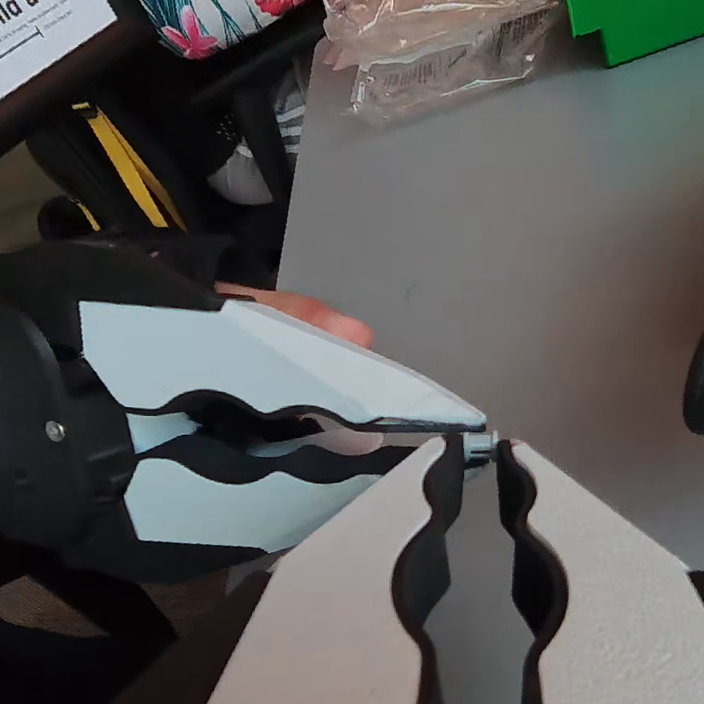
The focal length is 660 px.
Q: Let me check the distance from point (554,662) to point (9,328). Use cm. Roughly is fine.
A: 17 cm.
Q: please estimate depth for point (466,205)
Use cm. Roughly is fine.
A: 42 cm.
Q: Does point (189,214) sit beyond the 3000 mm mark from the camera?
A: No.
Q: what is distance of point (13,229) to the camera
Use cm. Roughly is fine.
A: 298 cm.
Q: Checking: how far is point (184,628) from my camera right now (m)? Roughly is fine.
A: 0.43 m.
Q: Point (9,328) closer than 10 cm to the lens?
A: No.
